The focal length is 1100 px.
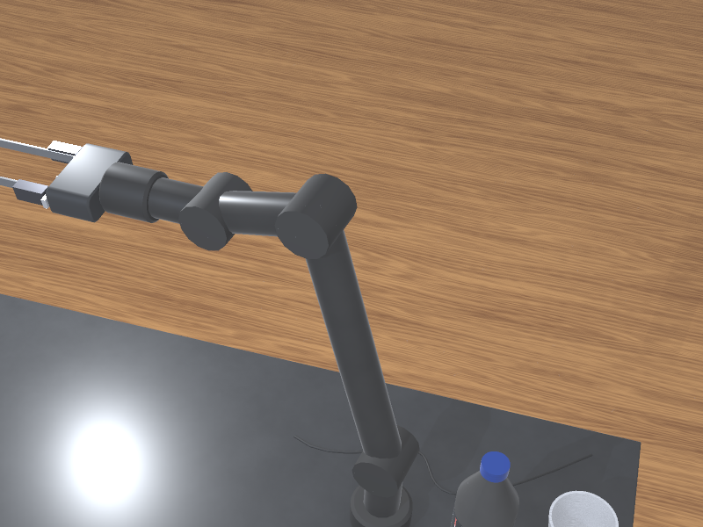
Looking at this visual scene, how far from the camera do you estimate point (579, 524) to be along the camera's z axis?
129.9cm

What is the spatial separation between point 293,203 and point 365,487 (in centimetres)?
38.9

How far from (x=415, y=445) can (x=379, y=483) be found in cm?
6.0

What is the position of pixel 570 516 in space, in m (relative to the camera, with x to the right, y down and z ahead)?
(0.257, 0.298, 1.293)

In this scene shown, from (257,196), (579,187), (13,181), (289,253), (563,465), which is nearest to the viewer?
(257,196)

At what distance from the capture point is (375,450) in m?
1.211

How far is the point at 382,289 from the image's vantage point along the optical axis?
8.341 feet

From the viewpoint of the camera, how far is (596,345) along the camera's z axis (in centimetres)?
244.3

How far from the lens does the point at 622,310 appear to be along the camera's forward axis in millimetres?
2524

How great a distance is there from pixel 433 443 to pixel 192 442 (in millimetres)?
309

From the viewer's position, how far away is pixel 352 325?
1.104 m

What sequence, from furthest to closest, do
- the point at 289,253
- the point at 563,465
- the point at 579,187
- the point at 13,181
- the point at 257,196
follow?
the point at 579,187 → the point at 289,253 → the point at 563,465 → the point at 13,181 → the point at 257,196

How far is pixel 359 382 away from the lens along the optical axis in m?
1.149

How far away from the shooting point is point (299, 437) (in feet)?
4.632

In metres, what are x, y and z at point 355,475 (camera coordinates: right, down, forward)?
(0.004, 0.239, 1.242)

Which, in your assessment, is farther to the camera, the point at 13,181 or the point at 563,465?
the point at 563,465

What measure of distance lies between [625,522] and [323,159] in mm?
1691

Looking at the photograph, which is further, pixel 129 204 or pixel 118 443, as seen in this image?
pixel 118 443

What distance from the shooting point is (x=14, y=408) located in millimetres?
1431

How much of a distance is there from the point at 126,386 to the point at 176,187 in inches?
16.77

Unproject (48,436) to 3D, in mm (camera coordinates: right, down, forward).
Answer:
(-385, 221, 1402)

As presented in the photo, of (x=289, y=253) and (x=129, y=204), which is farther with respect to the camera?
(x=289, y=253)

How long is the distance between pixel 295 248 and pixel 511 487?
1.176 ft
